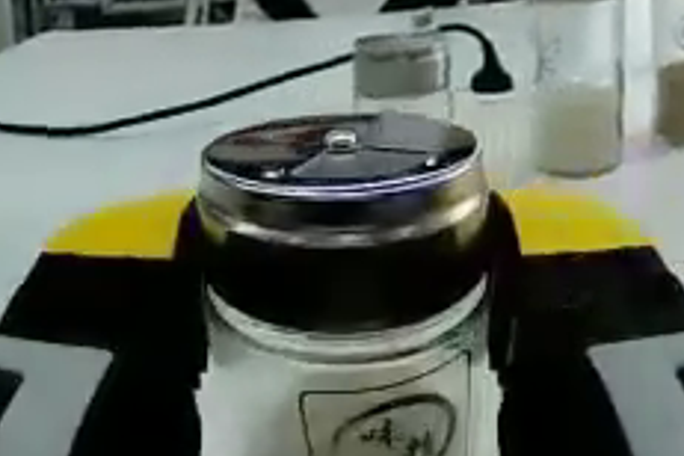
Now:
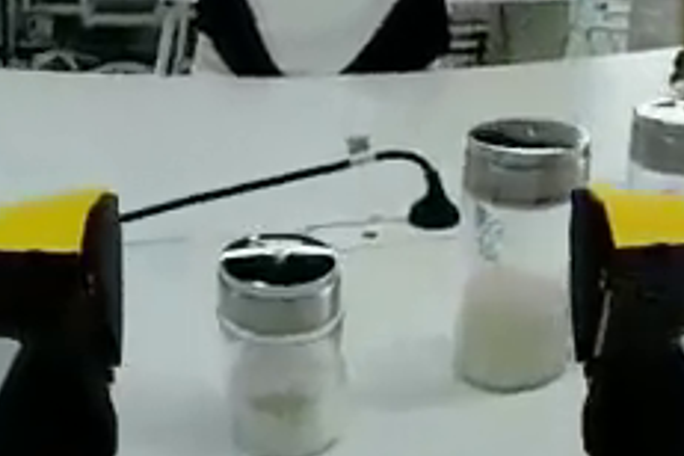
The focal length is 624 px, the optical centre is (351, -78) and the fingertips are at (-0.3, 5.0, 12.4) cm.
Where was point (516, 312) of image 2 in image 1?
[584, 100]
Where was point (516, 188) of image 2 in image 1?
out of view
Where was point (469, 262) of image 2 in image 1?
[532, 91]
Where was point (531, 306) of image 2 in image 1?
[595, 94]
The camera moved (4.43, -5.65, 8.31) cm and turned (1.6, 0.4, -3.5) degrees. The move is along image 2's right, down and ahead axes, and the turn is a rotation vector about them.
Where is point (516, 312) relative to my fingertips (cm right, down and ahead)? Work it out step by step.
Match in image 1: (584, 100)
Lens distortion: too large to triangulate
Depth by eye ≈ 21.7 cm
Right of the camera ≈ 6.9 cm
Down from the camera ≈ 16.3 cm
Offset = (right, down, depth) - fingertips = (6.9, 16.3, 21.7) - (-0.3, 5.0, 12.4) = (7.2, 11.3, 9.3) cm
Between the fingers? no
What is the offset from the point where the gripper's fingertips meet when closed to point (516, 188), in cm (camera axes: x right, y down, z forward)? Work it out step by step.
Match in image 1: out of view, so can't triangulate
Depth by eye ≈ 22.1 cm
Right of the camera ≈ 6.4 cm
Down from the camera ≈ 10.3 cm
Offset = (right, down, depth) - fingertips = (6.4, 10.3, 22.1) - (-0.3, 5.0, 12.4) = (6.7, 5.3, 9.7) cm
Between the fingers? no
